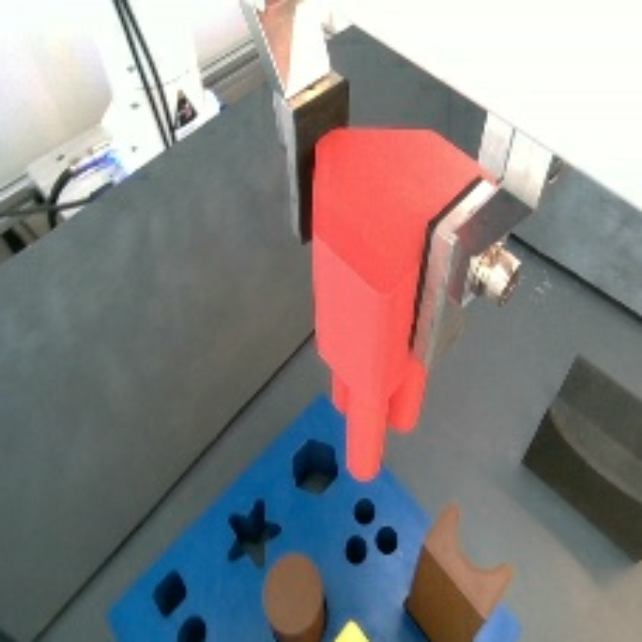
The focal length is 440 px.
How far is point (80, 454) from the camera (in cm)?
39.0
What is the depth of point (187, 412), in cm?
44.7
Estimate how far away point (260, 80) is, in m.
0.92
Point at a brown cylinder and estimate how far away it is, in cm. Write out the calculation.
Location: (297, 606)
Endpoints: (269, 613), (322, 595)
Span in pixels = sqrt((322 - 269)**2 + (613 - 595)**2) = 56 px
Physical span ~ 3.7 cm
Distance from the camera = focal length * physical span / span in pixels = 440 * 3.7 / 56 = 29.1 cm
